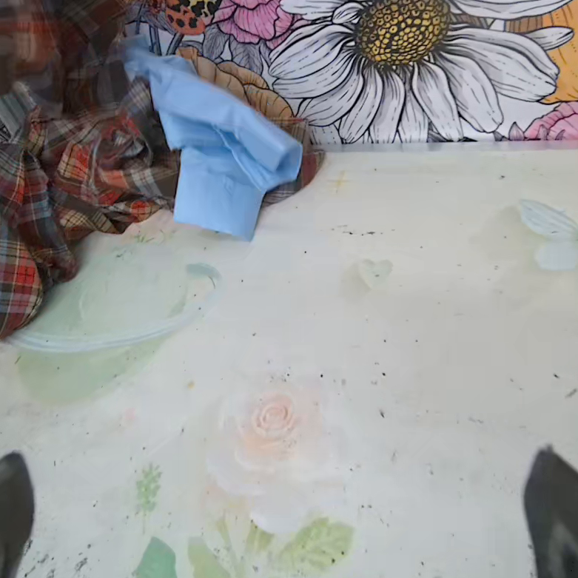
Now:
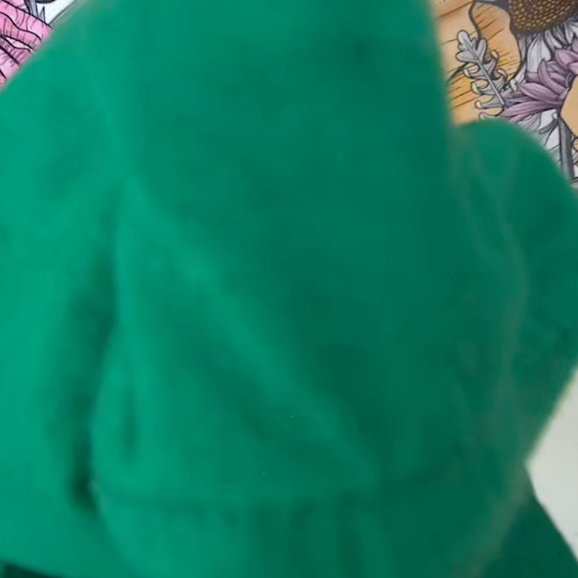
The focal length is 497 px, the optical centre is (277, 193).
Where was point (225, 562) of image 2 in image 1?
moved
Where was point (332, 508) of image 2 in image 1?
moved
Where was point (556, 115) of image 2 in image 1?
out of view
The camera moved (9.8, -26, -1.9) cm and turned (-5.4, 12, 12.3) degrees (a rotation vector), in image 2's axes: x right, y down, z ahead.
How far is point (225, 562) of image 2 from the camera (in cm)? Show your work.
Same point in image 1: it moved, so can't triangulate
Estimated depth ≈ 5.8 cm
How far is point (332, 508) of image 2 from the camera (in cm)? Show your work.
Same point in image 1: it moved, so can't triangulate
Estimated depth ≈ 5.9 cm
